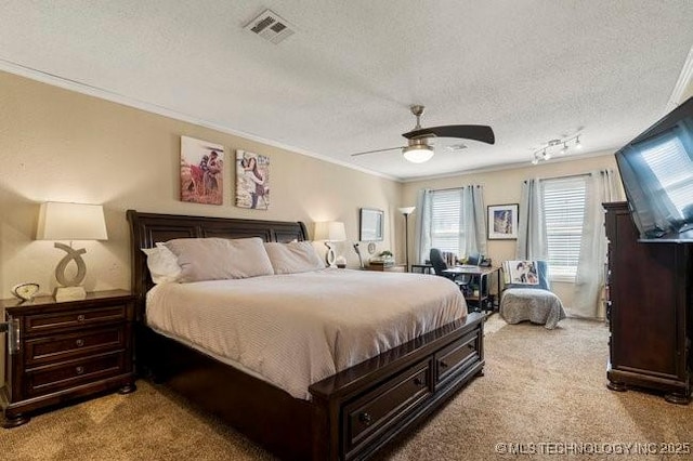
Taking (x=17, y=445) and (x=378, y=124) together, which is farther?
(x=378, y=124)

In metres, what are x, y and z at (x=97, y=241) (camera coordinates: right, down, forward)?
(-2.22, 0.10, 3.04)

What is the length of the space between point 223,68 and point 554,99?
2.97m

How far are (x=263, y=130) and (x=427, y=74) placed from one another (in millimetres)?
2180

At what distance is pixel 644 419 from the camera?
2.30 m

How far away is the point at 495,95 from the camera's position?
3.12 meters

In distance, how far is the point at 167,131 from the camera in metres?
3.52

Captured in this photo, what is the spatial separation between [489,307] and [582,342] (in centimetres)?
185

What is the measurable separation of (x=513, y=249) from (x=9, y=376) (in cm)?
635

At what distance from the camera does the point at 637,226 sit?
2611mm

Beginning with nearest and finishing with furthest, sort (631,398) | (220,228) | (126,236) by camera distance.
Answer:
(631,398), (126,236), (220,228)

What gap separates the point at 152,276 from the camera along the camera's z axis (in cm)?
312

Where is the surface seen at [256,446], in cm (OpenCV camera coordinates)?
(-54, 129, 203)

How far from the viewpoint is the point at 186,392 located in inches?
98.5

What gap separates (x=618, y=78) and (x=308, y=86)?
2566 millimetres

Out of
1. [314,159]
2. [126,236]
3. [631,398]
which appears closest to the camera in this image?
[631,398]

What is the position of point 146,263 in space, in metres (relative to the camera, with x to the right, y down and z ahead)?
(-1.84, 0.30, 3.14)

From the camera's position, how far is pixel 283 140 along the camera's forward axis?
4.52m

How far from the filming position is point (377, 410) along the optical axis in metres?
1.88

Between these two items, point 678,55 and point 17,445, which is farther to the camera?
point 678,55

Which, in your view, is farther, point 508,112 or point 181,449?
point 508,112

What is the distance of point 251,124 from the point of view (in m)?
3.95

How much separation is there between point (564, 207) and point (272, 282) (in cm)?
494
